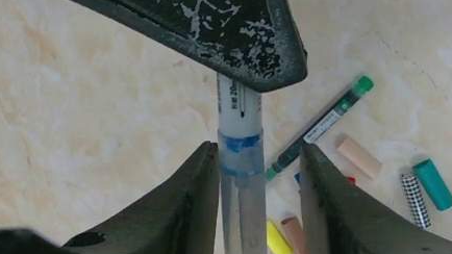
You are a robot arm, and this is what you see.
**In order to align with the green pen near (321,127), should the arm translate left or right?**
Right.

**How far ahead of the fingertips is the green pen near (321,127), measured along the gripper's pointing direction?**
9.5 cm.

